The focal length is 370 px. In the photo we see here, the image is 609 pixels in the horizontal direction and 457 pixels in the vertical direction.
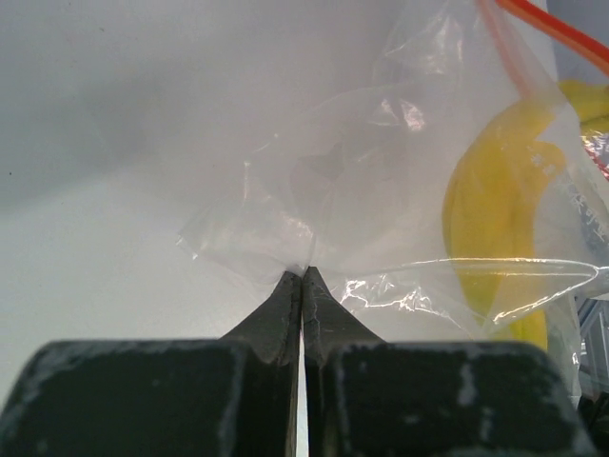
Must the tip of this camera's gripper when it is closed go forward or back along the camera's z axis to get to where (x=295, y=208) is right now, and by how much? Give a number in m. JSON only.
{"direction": "forward", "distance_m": 0.095}

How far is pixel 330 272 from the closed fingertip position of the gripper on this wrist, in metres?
0.11

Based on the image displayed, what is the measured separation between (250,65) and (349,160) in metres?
0.09

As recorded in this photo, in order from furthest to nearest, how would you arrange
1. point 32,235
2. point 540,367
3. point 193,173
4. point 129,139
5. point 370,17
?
point 370,17
point 193,173
point 129,139
point 32,235
point 540,367

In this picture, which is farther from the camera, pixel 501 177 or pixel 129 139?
pixel 501 177

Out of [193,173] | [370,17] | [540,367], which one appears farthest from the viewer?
[370,17]

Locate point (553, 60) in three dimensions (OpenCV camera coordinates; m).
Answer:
(0.307, -0.211, 0.457)

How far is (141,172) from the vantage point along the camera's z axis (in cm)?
20.1

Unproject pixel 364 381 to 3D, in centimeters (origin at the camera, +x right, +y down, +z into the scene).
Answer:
(0.5, 1.3, 3.2)

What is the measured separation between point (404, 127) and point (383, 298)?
136mm

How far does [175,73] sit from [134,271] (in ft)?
0.37

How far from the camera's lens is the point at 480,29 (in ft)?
1.21

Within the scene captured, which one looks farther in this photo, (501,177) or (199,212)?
(501,177)

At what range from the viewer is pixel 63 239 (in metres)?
0.18

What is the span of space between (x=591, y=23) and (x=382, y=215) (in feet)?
1.47

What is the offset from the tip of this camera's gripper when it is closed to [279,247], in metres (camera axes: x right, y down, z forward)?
(-0.016, -0.007, 0.089)

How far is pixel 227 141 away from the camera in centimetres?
22.8

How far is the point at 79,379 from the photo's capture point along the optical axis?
0.03 metres

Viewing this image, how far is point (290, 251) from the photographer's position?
0.24 m

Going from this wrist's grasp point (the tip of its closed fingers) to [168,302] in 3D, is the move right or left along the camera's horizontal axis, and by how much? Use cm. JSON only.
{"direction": "left", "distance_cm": 7.8}

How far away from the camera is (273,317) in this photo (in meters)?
0.09

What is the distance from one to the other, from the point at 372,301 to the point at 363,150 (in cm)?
11.1

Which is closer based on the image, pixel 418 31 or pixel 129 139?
pixel 129 139

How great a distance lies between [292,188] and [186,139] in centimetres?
7.2

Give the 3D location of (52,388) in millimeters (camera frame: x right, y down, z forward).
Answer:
(-22, 14, 32)

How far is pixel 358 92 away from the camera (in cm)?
28.1

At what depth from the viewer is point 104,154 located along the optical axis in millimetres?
190
